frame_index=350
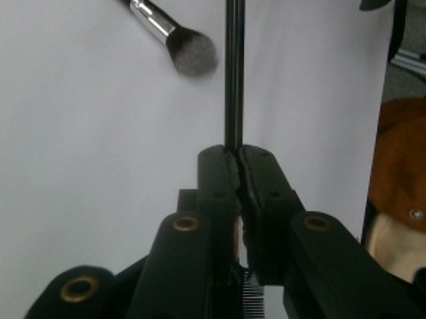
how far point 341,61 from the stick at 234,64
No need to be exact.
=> 9 inches
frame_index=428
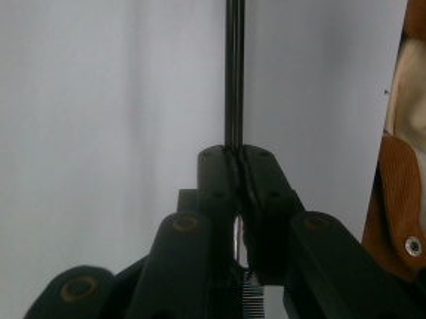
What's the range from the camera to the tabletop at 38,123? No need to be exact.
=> 6 inches
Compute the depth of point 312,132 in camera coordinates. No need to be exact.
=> 7 inches
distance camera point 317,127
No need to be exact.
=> 7 inches
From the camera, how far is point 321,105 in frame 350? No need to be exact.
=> 10 inches
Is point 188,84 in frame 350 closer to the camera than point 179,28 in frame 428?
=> No
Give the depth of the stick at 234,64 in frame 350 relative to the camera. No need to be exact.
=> 4 inches
